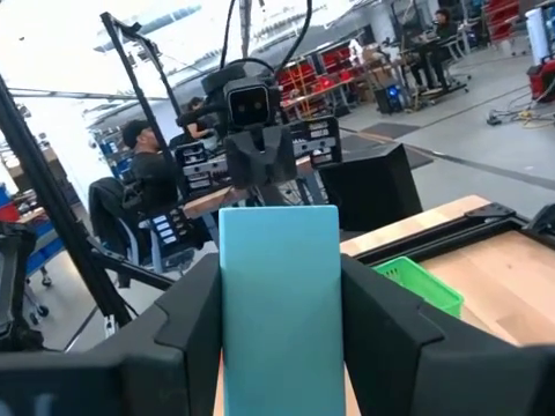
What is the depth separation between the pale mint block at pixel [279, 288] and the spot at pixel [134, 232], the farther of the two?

Depth difference is 2.05m.

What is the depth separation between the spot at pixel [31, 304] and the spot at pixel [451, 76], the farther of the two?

Depth difference is 2.34m.

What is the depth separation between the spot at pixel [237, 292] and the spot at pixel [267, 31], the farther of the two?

Depth difference is 4.96m.

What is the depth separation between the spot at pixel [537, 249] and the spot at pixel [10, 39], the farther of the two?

Depth difference is 3.25m.

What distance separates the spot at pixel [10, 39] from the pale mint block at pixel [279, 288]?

Estimated: 5.12m.

